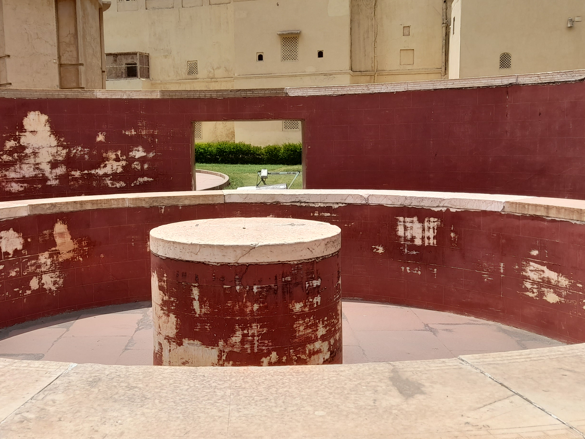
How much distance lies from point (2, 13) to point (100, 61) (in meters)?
3.25

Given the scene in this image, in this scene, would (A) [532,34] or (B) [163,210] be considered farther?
(A) [532,34]

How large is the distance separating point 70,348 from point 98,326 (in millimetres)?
771

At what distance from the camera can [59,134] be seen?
9.11m

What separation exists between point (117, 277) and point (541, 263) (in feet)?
16.5

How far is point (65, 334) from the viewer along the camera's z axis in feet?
23.1

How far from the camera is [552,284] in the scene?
23.7 ft

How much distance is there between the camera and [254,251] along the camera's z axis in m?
5.19

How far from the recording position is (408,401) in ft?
7.37

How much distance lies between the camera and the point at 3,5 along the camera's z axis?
39.3 ft

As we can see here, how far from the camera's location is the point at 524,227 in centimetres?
744

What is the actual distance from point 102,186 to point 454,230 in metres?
5.03

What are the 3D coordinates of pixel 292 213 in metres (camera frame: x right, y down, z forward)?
(-0.01, -0.09, 8.61)

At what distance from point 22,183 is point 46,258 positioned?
1.83 meters

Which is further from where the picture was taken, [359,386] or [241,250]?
[241,250]

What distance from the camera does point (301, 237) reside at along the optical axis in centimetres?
552

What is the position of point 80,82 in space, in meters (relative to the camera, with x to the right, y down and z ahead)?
(-4.73, -3.08, 13.98)

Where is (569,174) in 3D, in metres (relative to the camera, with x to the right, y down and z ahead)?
(3.48, -0.57, 8.61)

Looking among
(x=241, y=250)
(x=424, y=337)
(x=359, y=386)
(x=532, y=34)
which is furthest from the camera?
(x=532, y=34)

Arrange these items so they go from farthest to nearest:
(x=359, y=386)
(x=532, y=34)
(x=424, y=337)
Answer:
(x=532, y=34), (x=424, y=337), (x=359, y=386)

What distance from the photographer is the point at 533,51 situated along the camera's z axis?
792 inches

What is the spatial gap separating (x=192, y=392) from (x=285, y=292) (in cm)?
302

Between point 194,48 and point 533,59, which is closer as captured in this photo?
point 533,59
